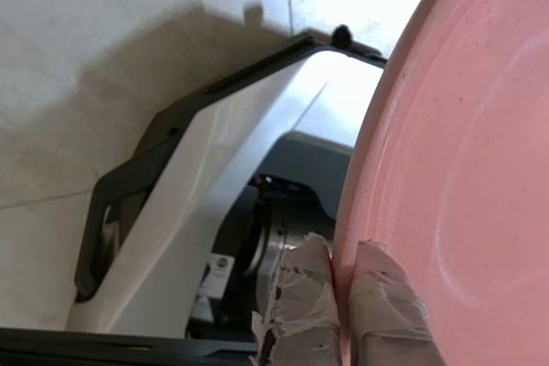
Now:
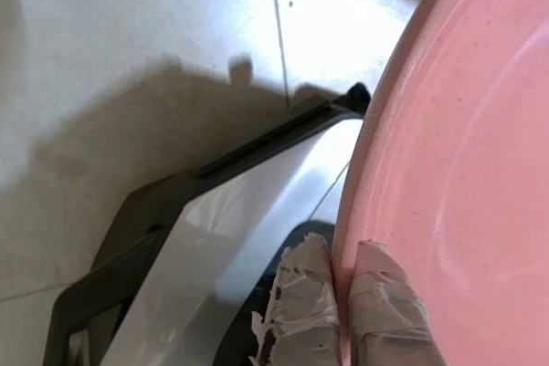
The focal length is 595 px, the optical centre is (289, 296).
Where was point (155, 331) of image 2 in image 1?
[167, 222]
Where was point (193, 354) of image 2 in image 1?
[196, 235]
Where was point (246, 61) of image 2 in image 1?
[258, 6]
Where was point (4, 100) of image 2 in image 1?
[60, 30]
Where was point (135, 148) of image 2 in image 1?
[164, 76]
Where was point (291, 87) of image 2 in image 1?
[296, 30]
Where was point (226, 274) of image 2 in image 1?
[226, 171]
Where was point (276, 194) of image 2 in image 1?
[266, 109]
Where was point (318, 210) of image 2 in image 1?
[300, 123]
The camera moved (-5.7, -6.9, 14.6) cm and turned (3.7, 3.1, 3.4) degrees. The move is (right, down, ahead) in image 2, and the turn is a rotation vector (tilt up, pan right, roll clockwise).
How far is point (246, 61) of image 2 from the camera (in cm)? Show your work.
In image 1: (258, 6)
Lens distortion: small
With the camera's turn undone = (258, 6) rotated by (-3.7, -3.1, -3.4) degrees = (211, 54)
Parallax in x = 211 - 246 = -35 px
Pixels from centre = 211 - 289 = -78 px
Depth = (focal length · move right - pixels from centre · move ahead) / parallax = (595 · (-5.7) - (-78) · 14.6) / (-35) = (-3391.5 - (-1138.8)) / (-35) = -2252.7 / (-35) = 64.4 cm
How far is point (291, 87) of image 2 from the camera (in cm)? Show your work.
In image 1: (296, 30)
Lens distortion: small
With the camera's turn undone = (296, 30) rotated by (-3.7, -3.1, -3.4) degrees = (250, 75)
Parallax in x = 250 - 291 = -41 px
Pixels from centre = 250 - 289 = -39 px
Depth = (focal length · move right - pixels from centre · move ahead) / parallax = (595 · (-5.7) - (-39) · 14.6) / (-41) = (-3391.5 - (-569.4)) / (-41) = -2822.1 / (-41) = 68.8 cm
